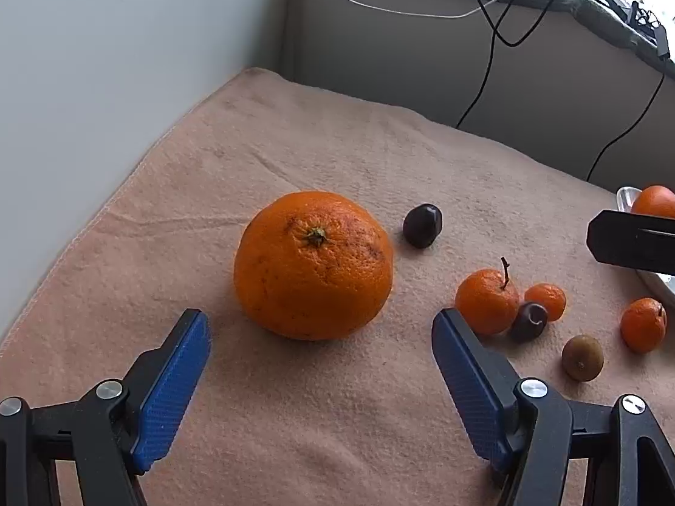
The estimated width of the large orange near <313, 262> is 69 mm.
In the real scene, the large orange near <313, 262> and the pink towel near <320, 471> are separated by 87 mm, point to point.
